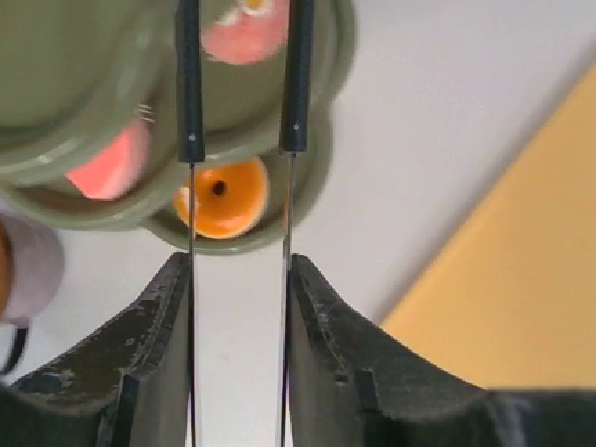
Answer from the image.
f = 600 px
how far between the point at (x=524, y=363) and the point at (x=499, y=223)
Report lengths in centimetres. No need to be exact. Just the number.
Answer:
10
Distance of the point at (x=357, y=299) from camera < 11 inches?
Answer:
No
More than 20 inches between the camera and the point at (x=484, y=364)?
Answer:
No
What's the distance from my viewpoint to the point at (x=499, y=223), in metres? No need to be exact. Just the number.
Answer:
0.43
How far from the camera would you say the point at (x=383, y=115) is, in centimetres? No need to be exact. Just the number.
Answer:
44
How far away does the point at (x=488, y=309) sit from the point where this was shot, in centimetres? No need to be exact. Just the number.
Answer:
42
